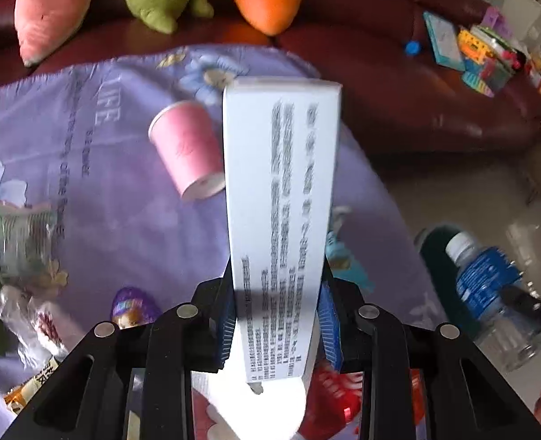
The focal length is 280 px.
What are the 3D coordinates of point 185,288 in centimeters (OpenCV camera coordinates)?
(-7.8, 6.4, 24.2)

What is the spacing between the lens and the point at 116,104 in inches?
12.78

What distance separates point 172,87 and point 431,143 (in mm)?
711

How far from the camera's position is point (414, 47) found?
3.104 feet

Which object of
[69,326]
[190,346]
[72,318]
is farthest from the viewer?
[72,318]

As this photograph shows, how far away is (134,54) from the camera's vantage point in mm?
470

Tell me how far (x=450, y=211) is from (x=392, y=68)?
73.3 centimetres

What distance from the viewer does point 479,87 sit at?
868 millimetres

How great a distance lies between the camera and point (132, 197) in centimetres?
27.0

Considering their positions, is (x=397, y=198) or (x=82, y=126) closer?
(x=82, y=126)

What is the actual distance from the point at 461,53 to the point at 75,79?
5.063 feet

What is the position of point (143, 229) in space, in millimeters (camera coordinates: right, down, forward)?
(-128, 12, 258)

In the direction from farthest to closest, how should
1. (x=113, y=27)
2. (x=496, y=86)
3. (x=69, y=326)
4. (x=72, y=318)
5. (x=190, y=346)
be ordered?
(x=496, y=86), (x=113, y=27), (x=72, y=318), (x=69, y=326), (x=190, y=346)

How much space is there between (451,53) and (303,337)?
4.691 ft

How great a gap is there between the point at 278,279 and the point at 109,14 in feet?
2.985

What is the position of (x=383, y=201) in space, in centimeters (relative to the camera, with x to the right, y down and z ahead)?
(14.8, -2.2, 33.8)

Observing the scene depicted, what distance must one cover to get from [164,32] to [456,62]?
125.5 cm

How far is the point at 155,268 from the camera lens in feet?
0.798

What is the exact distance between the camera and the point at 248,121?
0.223 feet

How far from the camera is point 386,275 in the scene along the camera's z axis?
0.945ft

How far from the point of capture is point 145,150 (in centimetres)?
30.1

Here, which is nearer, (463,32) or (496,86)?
(463,32)

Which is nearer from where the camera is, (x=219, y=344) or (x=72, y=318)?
(x=219, y=344)
